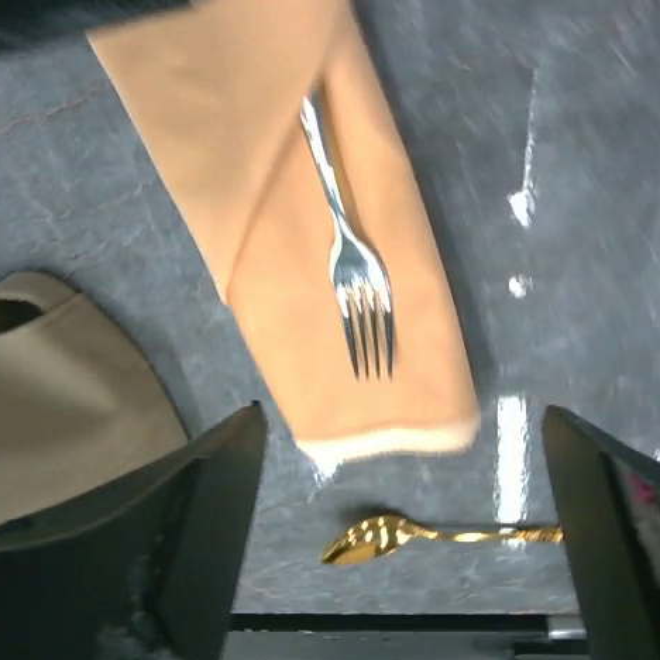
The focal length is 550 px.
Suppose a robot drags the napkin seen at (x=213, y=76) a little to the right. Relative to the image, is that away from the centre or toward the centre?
toward the centre
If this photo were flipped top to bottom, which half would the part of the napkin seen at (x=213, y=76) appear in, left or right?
left
